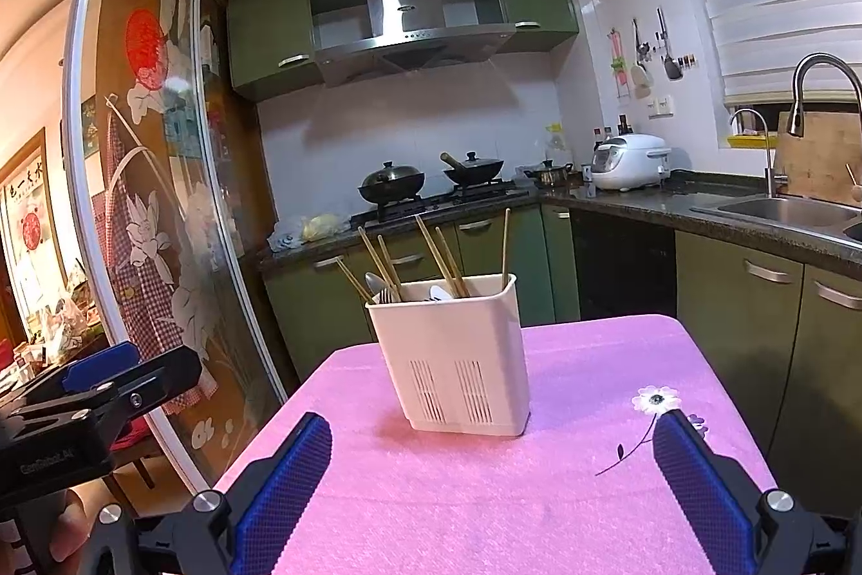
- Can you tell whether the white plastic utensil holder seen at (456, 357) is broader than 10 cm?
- Yes
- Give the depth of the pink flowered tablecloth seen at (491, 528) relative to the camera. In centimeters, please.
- 29.0 cm
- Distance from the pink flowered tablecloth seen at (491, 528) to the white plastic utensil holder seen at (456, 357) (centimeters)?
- 16.0 cm
